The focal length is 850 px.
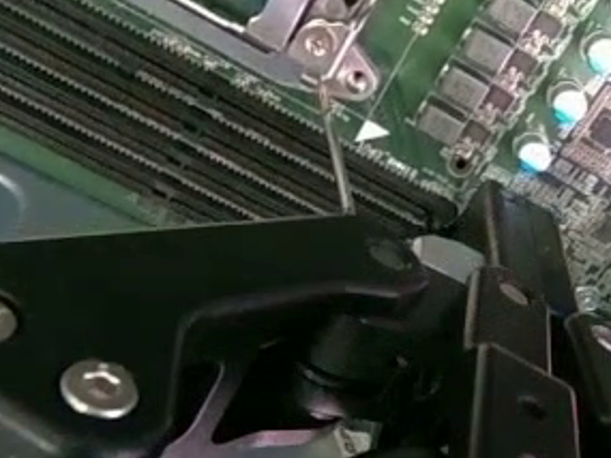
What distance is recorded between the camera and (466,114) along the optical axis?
204 millimetres

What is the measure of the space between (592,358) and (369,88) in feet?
0.357

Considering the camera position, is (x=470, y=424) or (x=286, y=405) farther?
(x=286, y=405)

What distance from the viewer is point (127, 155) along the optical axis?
225mm

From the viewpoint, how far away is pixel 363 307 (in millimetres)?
108

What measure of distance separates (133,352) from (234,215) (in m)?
0.147

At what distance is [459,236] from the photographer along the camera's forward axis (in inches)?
6.14

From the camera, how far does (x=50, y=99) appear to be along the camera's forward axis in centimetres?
22.1

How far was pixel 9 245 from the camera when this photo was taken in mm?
89

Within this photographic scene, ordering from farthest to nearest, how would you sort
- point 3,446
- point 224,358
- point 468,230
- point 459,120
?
point 459,120
point 468,230
point 224,358
point 3,446

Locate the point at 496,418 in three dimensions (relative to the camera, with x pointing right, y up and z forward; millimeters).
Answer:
(20, -20, 86)

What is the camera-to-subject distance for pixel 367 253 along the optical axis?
113 mm

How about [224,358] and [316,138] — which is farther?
[316,138]

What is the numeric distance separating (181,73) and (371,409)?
0.405 feet

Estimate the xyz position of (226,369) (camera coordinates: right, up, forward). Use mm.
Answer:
(-9, -16, 100)

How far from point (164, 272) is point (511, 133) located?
0.133m

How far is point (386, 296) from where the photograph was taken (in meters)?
0.107

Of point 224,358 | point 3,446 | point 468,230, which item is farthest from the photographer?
point 468,230

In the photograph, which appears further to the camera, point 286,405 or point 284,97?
point 284,97

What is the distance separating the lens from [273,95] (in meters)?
0.212

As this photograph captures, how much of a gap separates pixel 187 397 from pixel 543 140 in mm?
132

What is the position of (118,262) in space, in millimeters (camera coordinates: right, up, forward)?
(-19, -4, 93)
